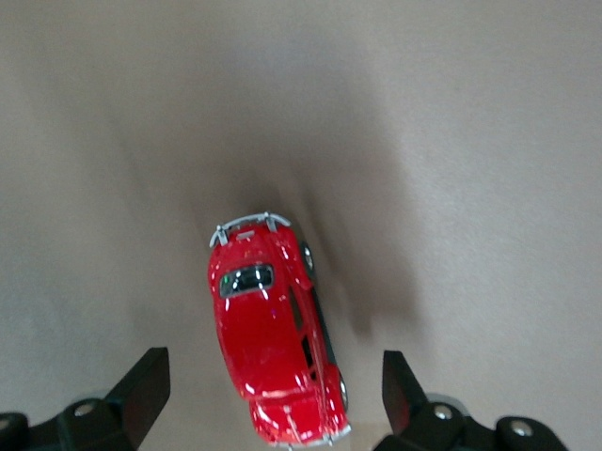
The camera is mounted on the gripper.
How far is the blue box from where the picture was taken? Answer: No blue box visible
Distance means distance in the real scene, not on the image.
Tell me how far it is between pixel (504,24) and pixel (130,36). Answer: 16.5cm
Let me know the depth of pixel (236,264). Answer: 15.1cm
